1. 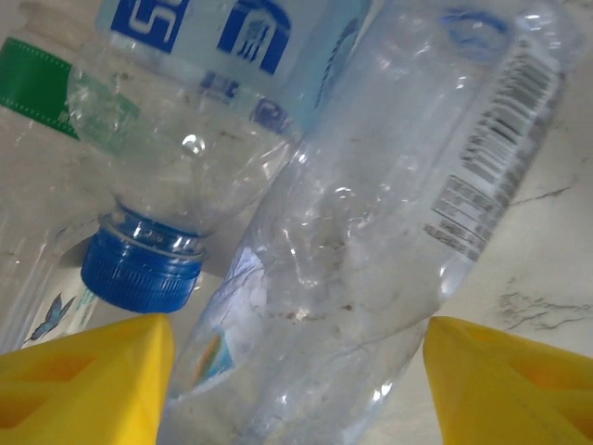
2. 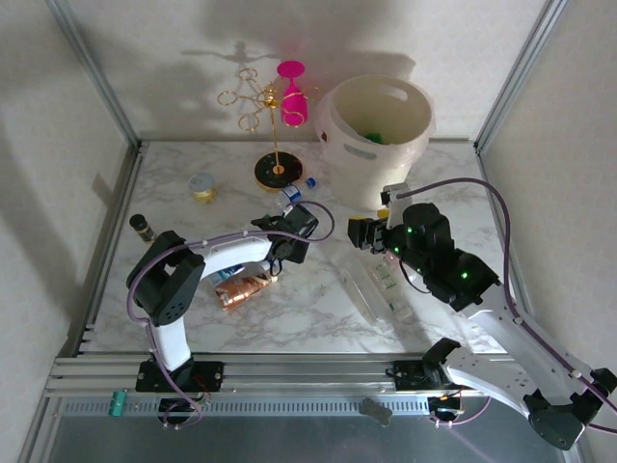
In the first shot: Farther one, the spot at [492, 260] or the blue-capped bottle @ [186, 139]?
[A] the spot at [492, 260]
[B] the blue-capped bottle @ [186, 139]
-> [A] the spot at [492, 260]
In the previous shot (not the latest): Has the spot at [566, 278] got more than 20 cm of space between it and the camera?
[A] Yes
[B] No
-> [B] No
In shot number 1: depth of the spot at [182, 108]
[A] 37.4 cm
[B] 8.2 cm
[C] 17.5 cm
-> [B] 8.2 cm
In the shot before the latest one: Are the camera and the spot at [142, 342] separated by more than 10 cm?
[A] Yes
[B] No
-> [B] No
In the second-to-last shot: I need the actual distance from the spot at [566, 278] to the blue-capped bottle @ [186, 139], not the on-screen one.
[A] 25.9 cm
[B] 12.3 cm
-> [B] 12.3 cm
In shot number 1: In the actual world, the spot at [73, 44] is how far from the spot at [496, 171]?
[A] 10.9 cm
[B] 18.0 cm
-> [A] 10.9 cm
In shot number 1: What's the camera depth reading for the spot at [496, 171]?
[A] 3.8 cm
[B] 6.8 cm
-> [B] 6.8 cm
